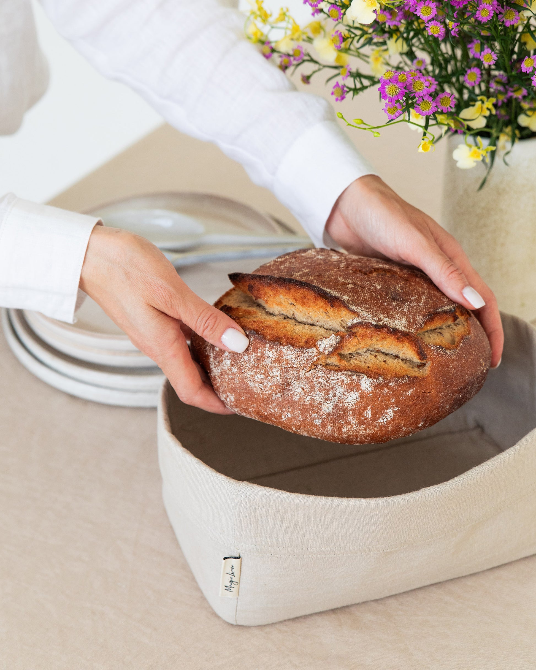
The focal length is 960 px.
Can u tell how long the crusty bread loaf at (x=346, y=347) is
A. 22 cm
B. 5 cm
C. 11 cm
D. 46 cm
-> A
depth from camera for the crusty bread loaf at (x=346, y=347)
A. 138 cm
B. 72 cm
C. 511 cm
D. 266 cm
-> B
